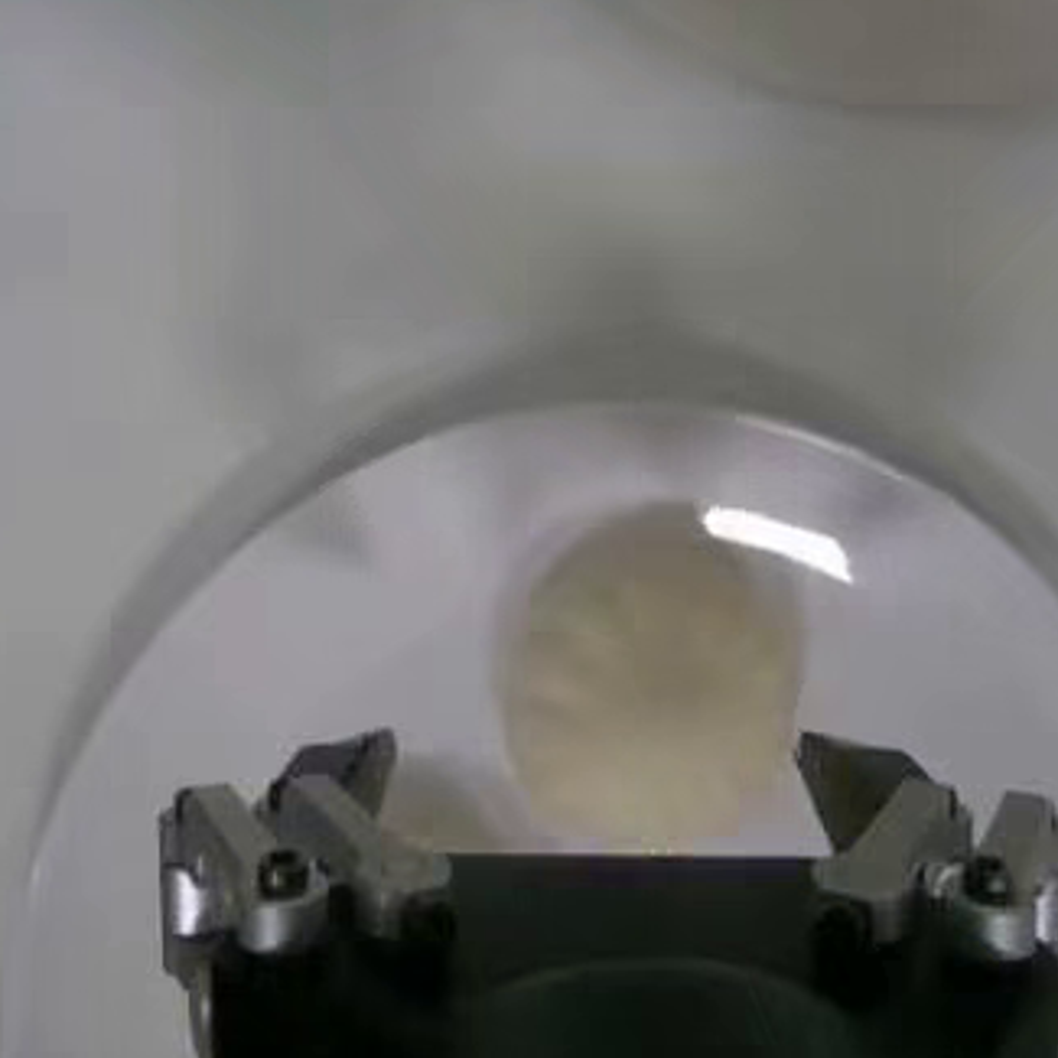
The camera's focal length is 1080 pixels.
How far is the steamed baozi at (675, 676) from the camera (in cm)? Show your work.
Physical size ≈ 8.1 cm
Endpoints: (510, 652), (796, 695)
Apparent size = √((796 − 510)² + (695 − 652)²) = 289 px
Depth = focal length × physical size ÷ apparent size = 1080 × 8.1 ÷ 289 = 30.3 cm
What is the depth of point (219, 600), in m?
0.272
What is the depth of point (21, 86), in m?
0.297
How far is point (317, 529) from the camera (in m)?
0.277
